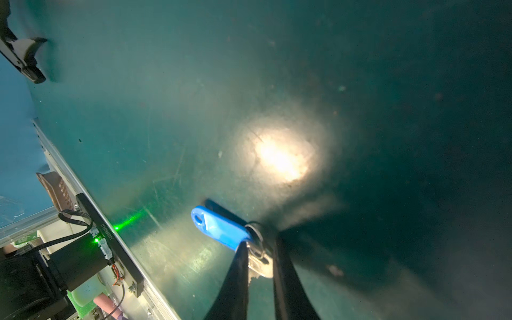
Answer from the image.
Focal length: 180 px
Estimate depth: the keys at <219, 228>.
A: 3.4 cm
B: 1.9 cm
C: 11.1 cm
D: 6.2 cm
Answer:
C: 11.1 cm
Left/right offset of the keys at <219, 228> with respect to the end effector?
A: left: 2.3 cm
B: right: 2.3 cm
Answer:
A: left: 2.3 cm
